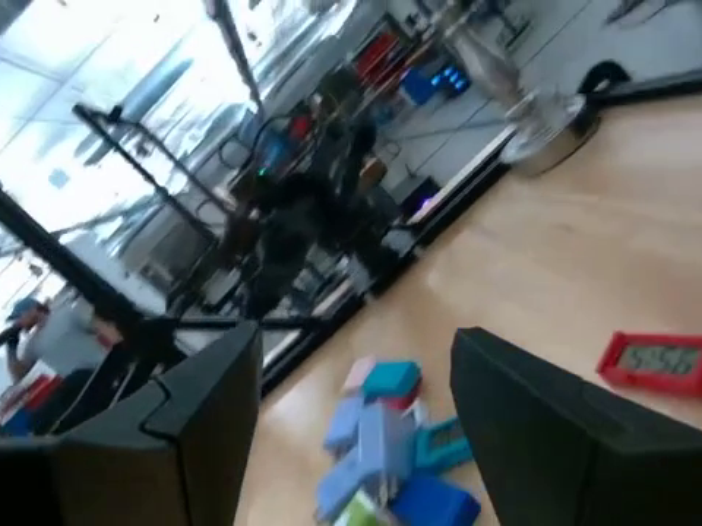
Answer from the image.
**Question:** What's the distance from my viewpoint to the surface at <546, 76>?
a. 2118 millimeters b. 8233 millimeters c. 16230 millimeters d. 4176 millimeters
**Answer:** d

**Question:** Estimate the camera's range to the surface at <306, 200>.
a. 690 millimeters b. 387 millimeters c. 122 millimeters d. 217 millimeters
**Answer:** a

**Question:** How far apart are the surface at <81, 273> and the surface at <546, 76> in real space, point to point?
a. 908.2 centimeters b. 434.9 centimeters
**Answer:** b

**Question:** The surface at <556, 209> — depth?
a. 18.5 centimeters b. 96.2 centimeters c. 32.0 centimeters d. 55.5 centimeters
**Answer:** d

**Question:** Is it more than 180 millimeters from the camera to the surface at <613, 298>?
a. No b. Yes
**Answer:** b

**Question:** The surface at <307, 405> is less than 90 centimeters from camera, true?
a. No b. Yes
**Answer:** b

